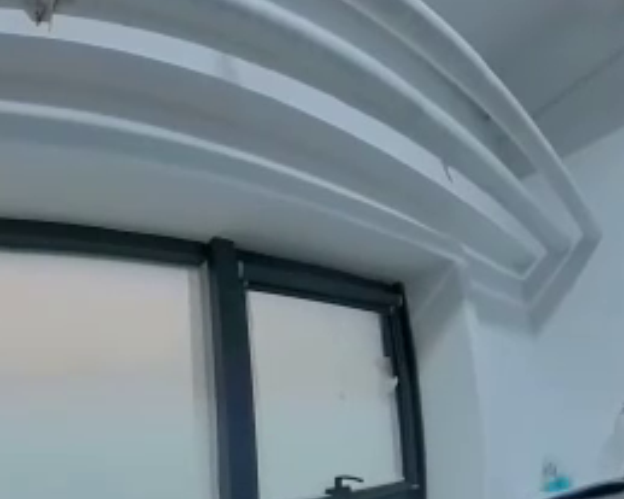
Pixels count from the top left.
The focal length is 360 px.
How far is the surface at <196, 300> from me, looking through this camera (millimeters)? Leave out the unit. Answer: 1107
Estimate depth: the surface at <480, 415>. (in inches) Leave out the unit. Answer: 54.4
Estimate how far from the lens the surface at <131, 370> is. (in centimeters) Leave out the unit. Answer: 85.4
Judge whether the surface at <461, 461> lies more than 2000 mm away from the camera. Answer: No
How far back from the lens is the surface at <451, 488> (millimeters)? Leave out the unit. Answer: 1333
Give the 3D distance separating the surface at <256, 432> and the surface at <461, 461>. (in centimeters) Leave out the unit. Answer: 89.8
